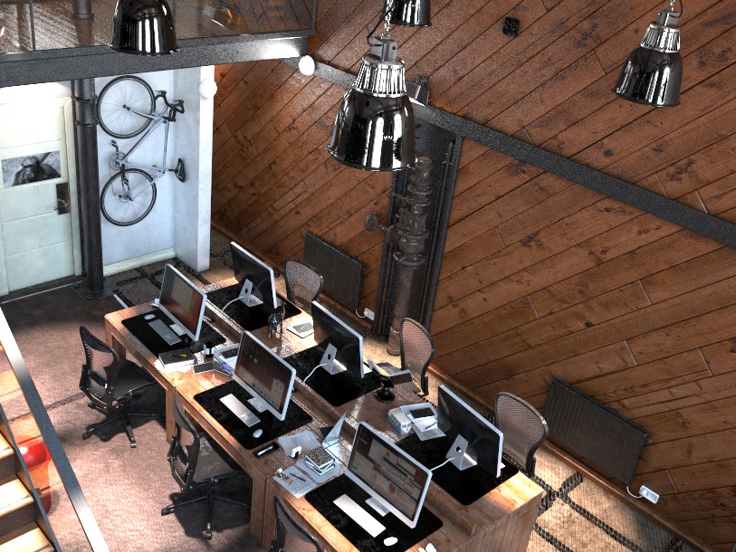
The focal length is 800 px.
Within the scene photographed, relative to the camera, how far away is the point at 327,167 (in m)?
9.40

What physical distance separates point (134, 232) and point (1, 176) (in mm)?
1782

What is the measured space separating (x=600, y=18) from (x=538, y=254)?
86.2 inches

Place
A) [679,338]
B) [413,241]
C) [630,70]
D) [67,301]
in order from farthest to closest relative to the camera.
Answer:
[67,301] > [413,241] > [679,338] > [630,70]

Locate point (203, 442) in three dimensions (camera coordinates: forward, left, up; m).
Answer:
(6.84, 1.40, -1.41)

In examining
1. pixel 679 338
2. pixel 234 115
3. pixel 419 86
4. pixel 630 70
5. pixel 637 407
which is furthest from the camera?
pixel 234 115

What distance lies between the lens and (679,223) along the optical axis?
638 centimetres

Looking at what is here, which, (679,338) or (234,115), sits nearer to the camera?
(679,338)

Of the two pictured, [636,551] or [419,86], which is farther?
[419,86]

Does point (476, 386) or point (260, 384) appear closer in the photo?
point (260, 384)

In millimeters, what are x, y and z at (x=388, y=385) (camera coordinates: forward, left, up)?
(7197, -187, -983)

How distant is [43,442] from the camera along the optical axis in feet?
16.0

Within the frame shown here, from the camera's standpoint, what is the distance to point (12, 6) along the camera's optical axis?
21.7 feet

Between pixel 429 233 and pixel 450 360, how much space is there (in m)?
1.43

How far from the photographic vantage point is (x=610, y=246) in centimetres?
694

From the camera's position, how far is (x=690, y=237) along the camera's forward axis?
21.0 ft

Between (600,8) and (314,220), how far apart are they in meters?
4.50

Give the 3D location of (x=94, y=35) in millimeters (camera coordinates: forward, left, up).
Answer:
(7216, 2463, 2166)

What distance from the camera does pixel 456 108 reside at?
7.76m

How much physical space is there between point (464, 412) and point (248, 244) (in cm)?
542

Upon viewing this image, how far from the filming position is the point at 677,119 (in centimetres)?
621

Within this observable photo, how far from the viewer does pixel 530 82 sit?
279 inches

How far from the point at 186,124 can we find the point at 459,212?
3646 mm
